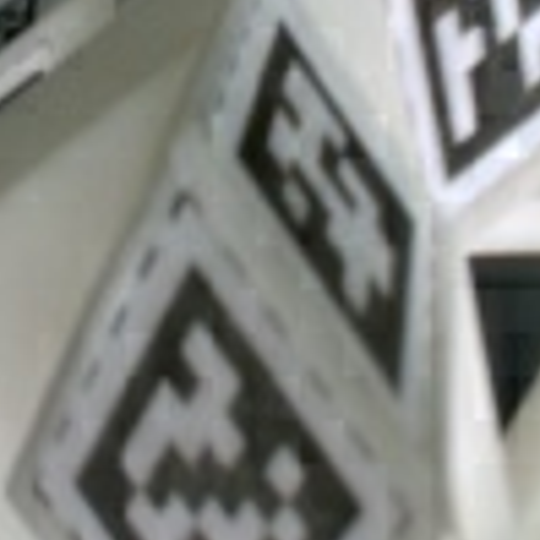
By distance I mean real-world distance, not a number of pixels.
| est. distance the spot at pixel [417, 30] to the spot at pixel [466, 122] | 0.4 inches |
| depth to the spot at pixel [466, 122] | 4.5 inches |
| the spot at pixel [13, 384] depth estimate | 4.3 inches |
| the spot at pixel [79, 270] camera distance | 4.3 inches |
